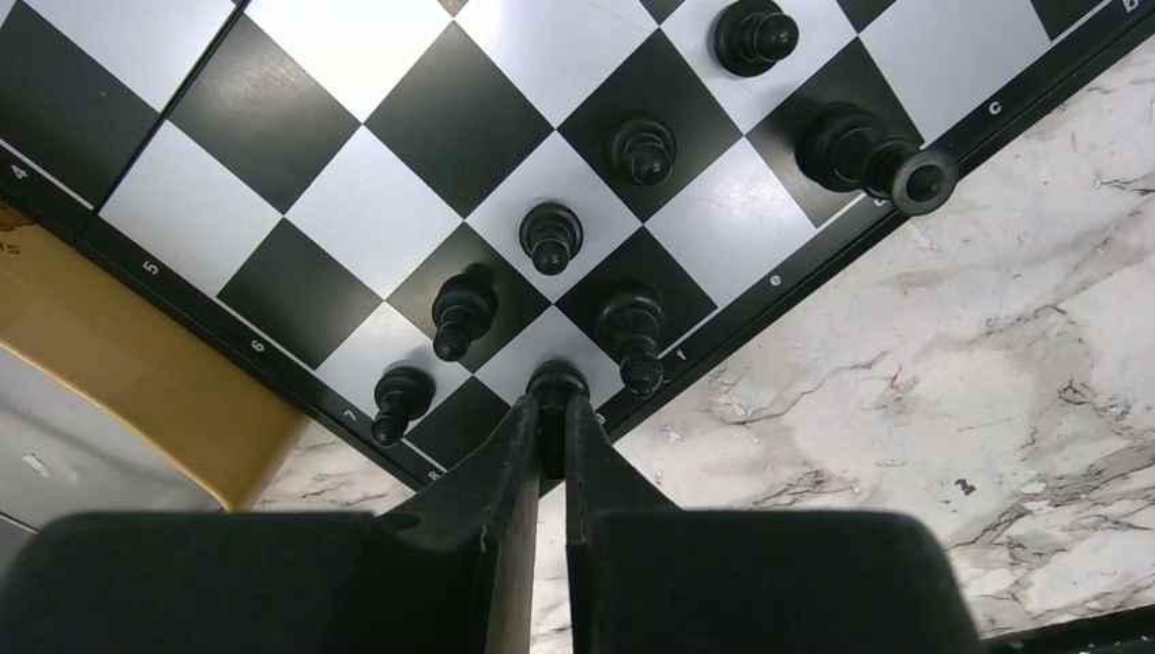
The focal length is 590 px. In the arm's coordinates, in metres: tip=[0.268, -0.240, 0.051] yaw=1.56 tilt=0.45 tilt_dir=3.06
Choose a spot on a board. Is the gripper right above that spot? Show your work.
Board: at (290, 156)
Going straight down, the gripper lands at: (554, 376)
Gap right in the image ≈ -0.062 m
Gap up in the image ≈ 0.059 m
Image right, in the arm's axes = (cos(yaw), sin(yaw)) = (cos(1.56), sin(1.56)) = (0.011, 1.000)
Image up, in the arm's axes = (-sin(yaw), cos(yaw)) = (-1.000, 0.011)
Move = gap right × image right + gap up × image up = -0.062 × (0.011, 1.000) + 0.059 × (-1.000, 0.011) = (-0.060, -0.061) m
Goal = tip + move = (0.268, -0.240) + (-0.060, -0.061) = (0.208, -0.301) m
Length of the move = √((-0.060)² + (-0.061)²) = 0.086 m
Lined up (within 0.02 m)? 0.086 ≥ 0.02, so no
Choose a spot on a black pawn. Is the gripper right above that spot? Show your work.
Black pawn: at (550, 225)
Going straight down, the gripper lands at: (554, 376)
Gap right in the image ≈ 0.001 m
Gap up in the image ≈ 0.044 m
Image right, in the arm's axes = (cos(yaw), sin(yaw)) = (cos(1.56), sin(1.56)) = (0.011, 1.000)
Image up, in the arm's axes = (-sin(yaw), cos(yaw)) = (-1.000, 0.011)
Move = gap right × image right + gap up × image up = 0.001 × (0.011, 1.000) + 0.044 × (-1.000, 0.011) = (-0.044, 0.001) m
Goal = tip + move = (0.268, -0.240) + (-0.044, 0.001) = (0.224, -0.239) m
Length of the move = √((-0.044)² + 0.001²) = 0.044 m
Lined up (within 0.02 m)? 0.044 ≥ 0.02, so no
